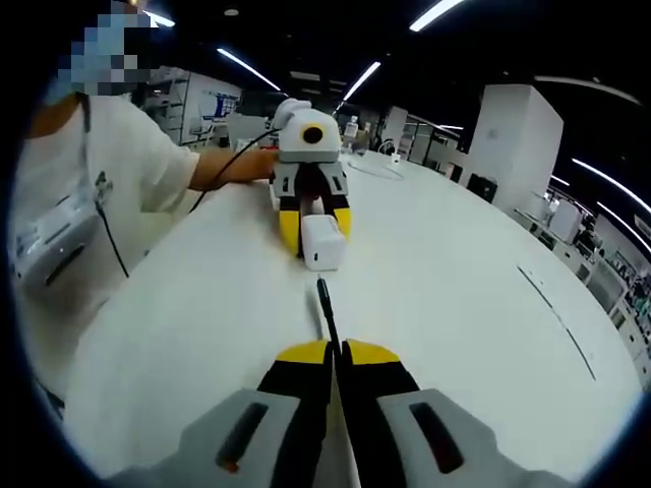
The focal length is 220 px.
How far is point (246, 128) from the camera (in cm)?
123.6
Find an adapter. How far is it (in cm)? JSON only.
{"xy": [322, 244], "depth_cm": 18.6}
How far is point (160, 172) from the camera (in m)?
0.238
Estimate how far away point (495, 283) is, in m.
0.254
